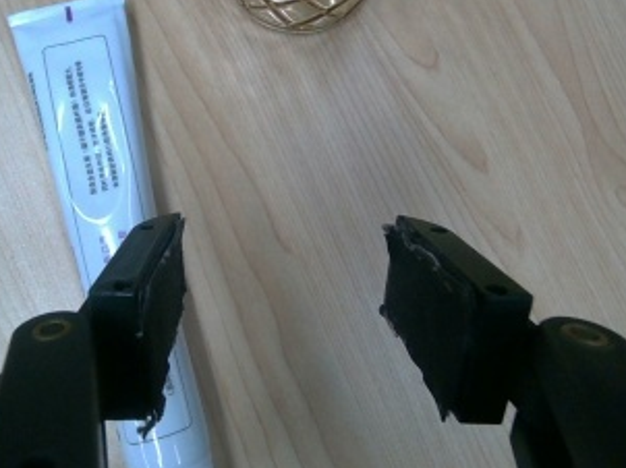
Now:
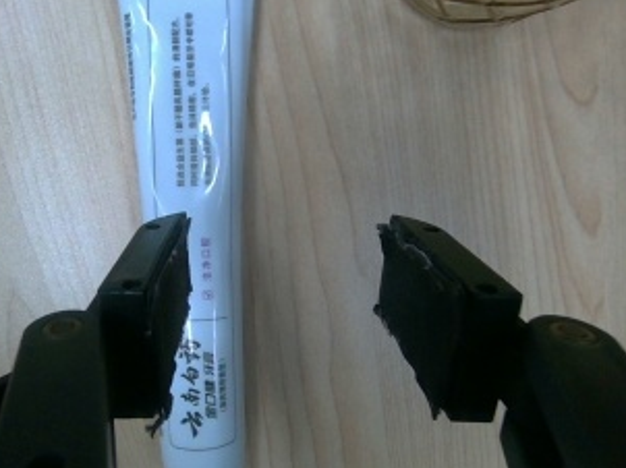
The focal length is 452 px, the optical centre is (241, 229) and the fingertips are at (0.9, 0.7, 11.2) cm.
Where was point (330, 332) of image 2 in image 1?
[273, 315]
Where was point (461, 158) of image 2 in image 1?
[344, 132]
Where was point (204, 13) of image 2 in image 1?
[89, 58]
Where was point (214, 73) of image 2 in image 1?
[106, 99]
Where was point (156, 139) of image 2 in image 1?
[67, 161]
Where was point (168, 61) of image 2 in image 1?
[67, 98]
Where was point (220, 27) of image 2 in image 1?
[105, 65]
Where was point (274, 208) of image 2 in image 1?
[191, 208]
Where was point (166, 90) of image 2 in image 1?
[69, 120]
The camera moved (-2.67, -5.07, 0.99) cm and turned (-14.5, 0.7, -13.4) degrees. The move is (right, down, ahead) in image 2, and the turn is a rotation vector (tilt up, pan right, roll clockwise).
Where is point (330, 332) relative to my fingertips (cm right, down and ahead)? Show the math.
Match in image 1: (273, 315)
Lens distortion: small
Without the rotation = (273, 315) rotated by (14.5, -0.7, 13.4) degrees = (260, 205)
Shift in y = 205 - 332 = -127 px
Pixels from centre = 205 - 229 = -24 px
Depth = (focal length × move down - pixels from centre × move ahead) / shift = (452 × (-5.07) - (-24) × 0.99) / (-127) = (-2291.64 - (-23.76)) / (-127) = -2267.88 / (-127) = 17.9 cm
Right of the camera = (x - centre x) × depth / focal length = (330 - 241) × 17.9 / 452 = 3.5 cm
Down from the camera = (y - centre y) × depth / focal length = (332 - 229) × 17.9 / 452 = 4.1 cm
Offset = (right, down, depth) - fingertips = (3.5, 4.1, 17.9) - (0.9, 0.7, 11.2) = (2.6, 3.4, 6.7) cm
If I closed now, would that point be between the fingertips? no
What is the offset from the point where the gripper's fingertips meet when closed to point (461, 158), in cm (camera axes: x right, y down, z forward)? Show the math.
Match in image 1: (344, 132)
Lens distortion: small
Without the rotation = (344, 132) rotated by (14.5, -0.7, 13.4) degrees = (382, 34)
Shift in y = 34 - 158 = -124 px
Pixels from centre = 34 - 229 = -195 px
Depth = (focal length × move down - pixels from centre × move ahead) / shift = (452 × (-5.07) - (-195) × 0.99) / (-124) = (-2291.64 - (-193.05)) / (-124) = -2098.59 / (-124) = 16.9 cm
Right of the camera = (x - centre x) × depth / focal length = (461 - 241) × 16.9 / 452 = 8.2 cm
Down from the camera = (y - centre y) × depth / focal length = (158 - 229) × 16.9 / 452 = -2.7 cm
Offset = (right, down, depth) - fingertips = (8.2, -2.7, 16.9) - (0.9, 0.7, 11.2) = (7.3, -3.4, 5.7) cm
If I closed now, would that point be between the fingertips? no
